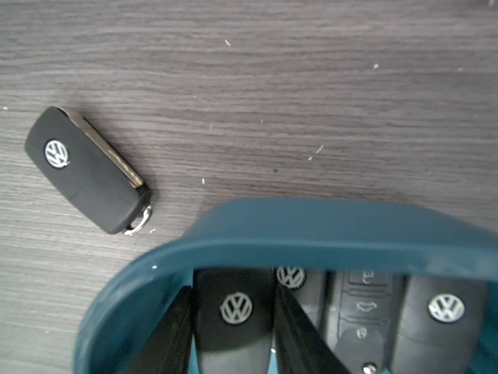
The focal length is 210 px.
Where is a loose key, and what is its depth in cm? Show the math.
Position in the image: (88, 175)
Opposite edges: (62, 195), (112, 147)
Size in the image = √((112 − 62)² + (195 − 147)²) = 69 px
Physical size ≈ 3.4 cm
Depth = focal length × physical size ÷ size in the image = 210 × 3.4 ÷ 69 = 10.3 cm
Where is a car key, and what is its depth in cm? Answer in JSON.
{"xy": [234, 337], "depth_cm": 7.8}
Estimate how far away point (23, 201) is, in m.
0.128
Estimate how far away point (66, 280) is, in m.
0.137
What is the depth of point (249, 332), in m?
0.079
